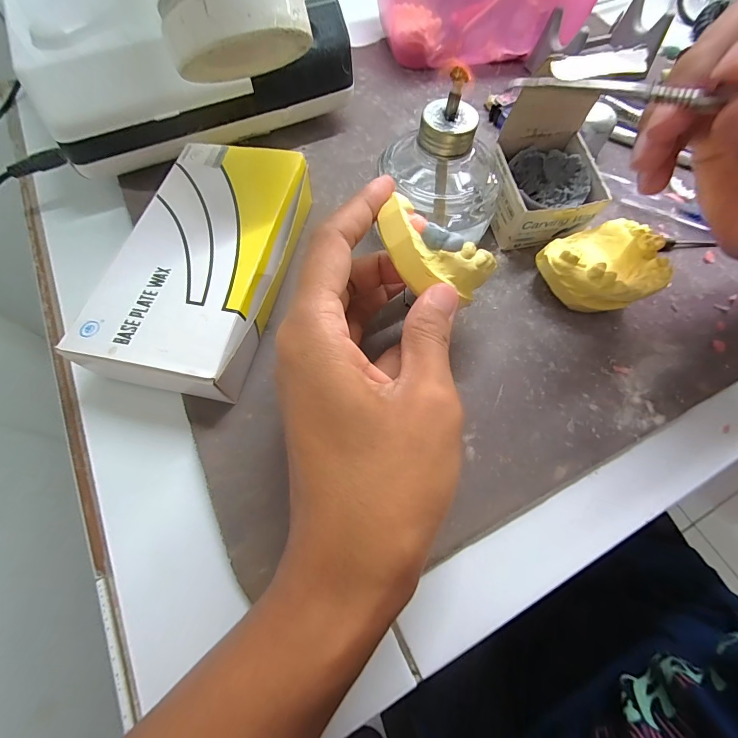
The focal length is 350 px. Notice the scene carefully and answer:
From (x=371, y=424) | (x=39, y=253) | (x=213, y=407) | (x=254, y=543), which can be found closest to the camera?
(x=371, y=424)

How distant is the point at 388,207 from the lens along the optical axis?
0.146m

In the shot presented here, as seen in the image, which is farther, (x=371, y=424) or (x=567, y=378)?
(x=567, y=378)

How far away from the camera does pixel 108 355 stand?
158 millimetres

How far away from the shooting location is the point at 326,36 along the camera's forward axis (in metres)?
0.224

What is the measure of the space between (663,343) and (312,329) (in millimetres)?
208

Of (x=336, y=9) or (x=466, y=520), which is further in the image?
(x=336, y=9)

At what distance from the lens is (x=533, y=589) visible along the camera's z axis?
0.155 metres

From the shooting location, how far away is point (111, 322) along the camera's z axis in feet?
0.544

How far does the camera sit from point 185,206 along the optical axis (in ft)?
0.652

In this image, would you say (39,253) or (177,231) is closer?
(177,231)

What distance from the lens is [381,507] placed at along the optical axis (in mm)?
99

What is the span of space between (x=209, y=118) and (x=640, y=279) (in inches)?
10.92

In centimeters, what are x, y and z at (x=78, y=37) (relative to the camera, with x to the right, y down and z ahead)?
(-16.3, -18.6, 19.6)

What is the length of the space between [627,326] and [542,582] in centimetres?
15.1

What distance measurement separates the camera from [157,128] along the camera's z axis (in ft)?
0.711

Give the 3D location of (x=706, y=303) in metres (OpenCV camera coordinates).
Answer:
(0.208, -0.041, 0.215)

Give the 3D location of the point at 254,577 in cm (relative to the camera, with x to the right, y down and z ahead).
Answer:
(-4.9, 8.9, 15.0)

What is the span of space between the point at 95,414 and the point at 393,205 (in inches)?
7.13

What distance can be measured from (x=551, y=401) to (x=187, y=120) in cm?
27.7

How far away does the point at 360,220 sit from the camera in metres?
0.138

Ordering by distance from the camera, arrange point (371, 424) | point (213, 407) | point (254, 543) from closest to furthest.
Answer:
point (371, 424) → point (254, 543) → point (213, 407)

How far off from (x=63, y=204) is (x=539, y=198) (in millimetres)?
322
